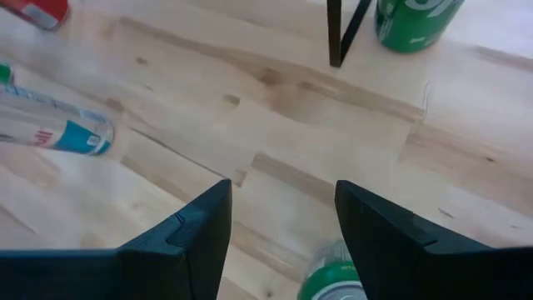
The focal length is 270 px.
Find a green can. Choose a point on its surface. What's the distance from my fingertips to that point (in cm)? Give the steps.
Where the fingertips would meet: pixel (292, 194), depth ≈ 10.9 cm
Green can: pixel (411, 20), depth ≈ 21.2 cm
Forward = object depth - fingertip depth = 21.2 - 10.9 = 10.3 cm
Right of the fingertips ≈ 10.4 cm
Down from the fingertips ≈ -11.9 cm
Total distance = √(forward² + right² + down²) = √(10.3² + 10.4² + (-11.9)²) = 18.9 cm
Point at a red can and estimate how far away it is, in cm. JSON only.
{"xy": [45, 12], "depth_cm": 37.6}
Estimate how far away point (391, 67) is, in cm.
26.7
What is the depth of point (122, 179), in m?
0.33
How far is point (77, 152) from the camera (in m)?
0.31
